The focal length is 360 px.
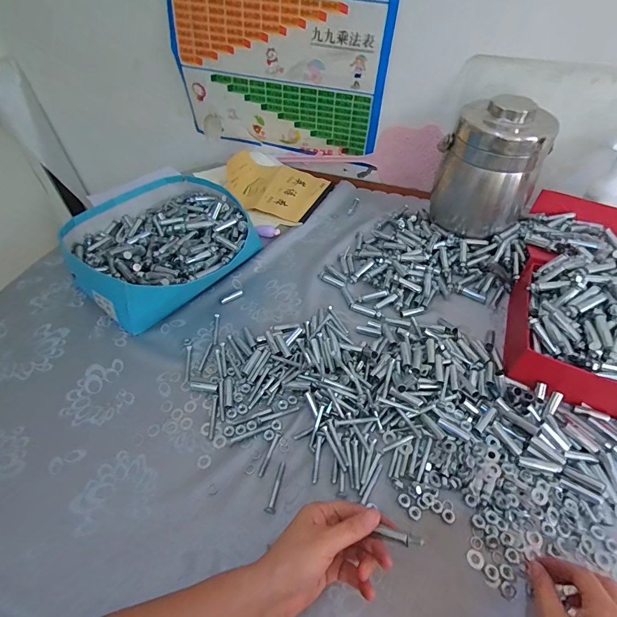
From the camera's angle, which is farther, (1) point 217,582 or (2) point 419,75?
(2) point 419,75

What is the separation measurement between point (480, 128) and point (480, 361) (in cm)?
36.4

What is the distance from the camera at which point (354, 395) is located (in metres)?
0.460

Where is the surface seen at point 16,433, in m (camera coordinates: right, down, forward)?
(-0.363, 0.155, 0.452)

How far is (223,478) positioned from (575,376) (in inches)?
17.52

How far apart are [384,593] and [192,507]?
8.41 inches

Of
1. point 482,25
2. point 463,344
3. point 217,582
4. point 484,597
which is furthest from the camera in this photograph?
point 482,25

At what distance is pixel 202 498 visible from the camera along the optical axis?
405mm

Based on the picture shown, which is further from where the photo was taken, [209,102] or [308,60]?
[209,102]

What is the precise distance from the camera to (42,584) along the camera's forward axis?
35.3cm

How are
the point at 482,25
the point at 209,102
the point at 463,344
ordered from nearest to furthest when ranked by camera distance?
1. the point at 463,344
2. the point at 482,25
3. the point at 209,102

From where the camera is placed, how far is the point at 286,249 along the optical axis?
693 millimetres

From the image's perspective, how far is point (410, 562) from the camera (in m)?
0.363

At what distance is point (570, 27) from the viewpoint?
593 millimetres

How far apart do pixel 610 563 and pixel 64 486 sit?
1.909ft

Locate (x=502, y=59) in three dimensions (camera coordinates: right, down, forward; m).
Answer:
(0.342, -0.439, 0.641)

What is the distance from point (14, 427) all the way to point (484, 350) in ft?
2.073

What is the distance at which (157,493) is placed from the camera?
0.408 m

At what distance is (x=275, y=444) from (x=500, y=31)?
75.1cm

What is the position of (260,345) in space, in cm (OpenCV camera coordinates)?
(-7.1, 5.5, 52.9)

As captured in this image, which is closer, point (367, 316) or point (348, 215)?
point (367, 316)

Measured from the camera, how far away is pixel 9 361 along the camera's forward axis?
1.723 feet

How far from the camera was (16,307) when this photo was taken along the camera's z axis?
584 mm
